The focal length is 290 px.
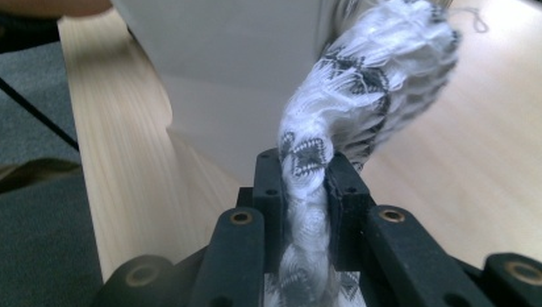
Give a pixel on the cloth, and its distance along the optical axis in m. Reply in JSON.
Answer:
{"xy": [370, 77], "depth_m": 0.086}

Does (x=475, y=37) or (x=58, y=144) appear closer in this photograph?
(x=475, y=37)

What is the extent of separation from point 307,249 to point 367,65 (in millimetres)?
57

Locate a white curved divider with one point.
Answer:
(232, 57)

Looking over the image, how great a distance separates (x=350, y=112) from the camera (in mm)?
86

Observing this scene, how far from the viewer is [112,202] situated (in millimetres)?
213

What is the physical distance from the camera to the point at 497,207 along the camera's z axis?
212mm

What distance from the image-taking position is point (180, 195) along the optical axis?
21.7 centimetres

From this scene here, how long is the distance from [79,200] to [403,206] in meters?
0.302

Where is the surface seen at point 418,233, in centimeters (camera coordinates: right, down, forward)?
(3.3, 1.8, 6.3)

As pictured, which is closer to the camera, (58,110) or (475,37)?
(475,37)

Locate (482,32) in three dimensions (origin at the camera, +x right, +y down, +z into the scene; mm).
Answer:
(265, -152, 355)

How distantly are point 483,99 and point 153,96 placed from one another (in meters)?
0.328

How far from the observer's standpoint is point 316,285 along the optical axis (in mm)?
69

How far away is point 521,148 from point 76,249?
0.408m

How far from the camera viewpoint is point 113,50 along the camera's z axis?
328 mm

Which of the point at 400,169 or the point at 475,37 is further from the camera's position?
the point at 475,37

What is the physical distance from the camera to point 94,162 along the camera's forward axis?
23.5 cm

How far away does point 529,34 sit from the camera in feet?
1.158
